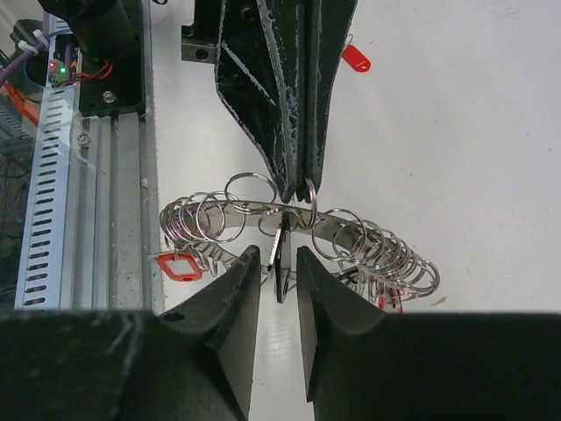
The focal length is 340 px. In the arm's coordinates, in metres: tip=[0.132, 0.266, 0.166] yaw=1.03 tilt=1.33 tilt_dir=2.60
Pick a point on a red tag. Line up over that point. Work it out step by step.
Red tag: pixel (353, 56)
Going straight down, the gripper lands at: (280, 313)
Offset right in the image ≈ 0.091 m
Offset up in the image ≈ 0.302 m
Image right, in the arm's axes = (cos(yaw), sin(yaw)) = (cos(1.03), sin(1.03)) = (0.515, 0.857)
Image up, in the arm's axes = (-sin(yaw), cos(yaw)) = (-0.857, 0.515)
Move = offset right × image right + offset up × image up = 0.091 × (0.515, 0.857) + 0.302 × (-0.857, 0.515) = (-0.212, 0.234) m
New position = tip + move = (0.132, 0.266) + (-0.212, 0.234) = (-0.080, 0.500) m
Distance to move = √((-0.212)² + 0.234²) = 0.316 m
Lined up already (within 0.02 m)? 0.316 ≥ 0.02, so no
